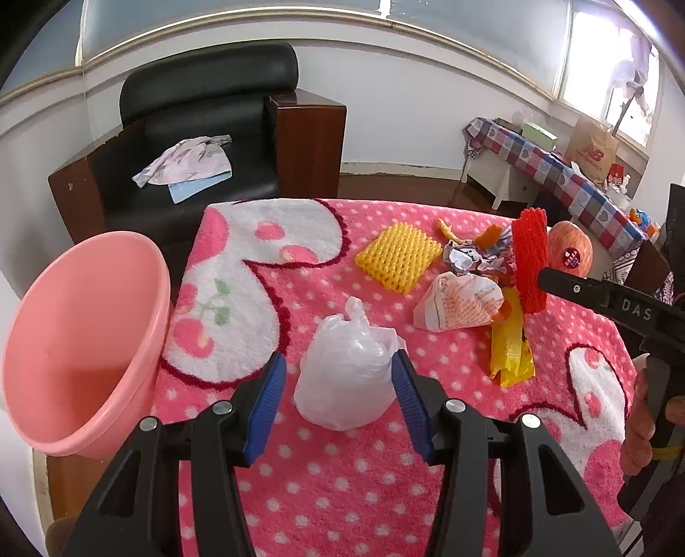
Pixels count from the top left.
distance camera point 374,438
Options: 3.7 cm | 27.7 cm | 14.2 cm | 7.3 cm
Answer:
14.2 cm
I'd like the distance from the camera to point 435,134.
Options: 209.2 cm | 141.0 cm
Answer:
141.0 cm
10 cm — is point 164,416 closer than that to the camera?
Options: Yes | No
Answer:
No
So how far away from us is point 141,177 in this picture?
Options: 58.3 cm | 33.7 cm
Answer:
58.3 cm
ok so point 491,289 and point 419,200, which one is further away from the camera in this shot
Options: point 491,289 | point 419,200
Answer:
point 419,200
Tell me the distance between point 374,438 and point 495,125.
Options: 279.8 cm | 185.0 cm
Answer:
185.0 cm
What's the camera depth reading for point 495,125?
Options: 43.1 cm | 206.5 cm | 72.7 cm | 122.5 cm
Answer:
122.5 cm
